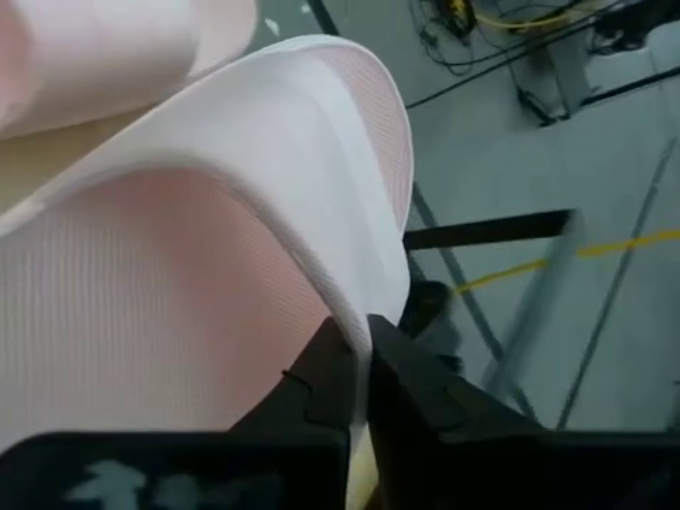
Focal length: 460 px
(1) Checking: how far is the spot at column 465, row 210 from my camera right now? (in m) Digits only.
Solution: 1.908
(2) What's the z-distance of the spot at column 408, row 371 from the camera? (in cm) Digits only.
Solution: 7.6
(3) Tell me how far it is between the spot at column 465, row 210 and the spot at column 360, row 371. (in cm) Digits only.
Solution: 189.9
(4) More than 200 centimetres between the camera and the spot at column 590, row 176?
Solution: yes
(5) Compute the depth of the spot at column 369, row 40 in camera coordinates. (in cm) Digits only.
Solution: 162.1
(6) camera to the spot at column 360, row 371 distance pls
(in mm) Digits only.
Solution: 88
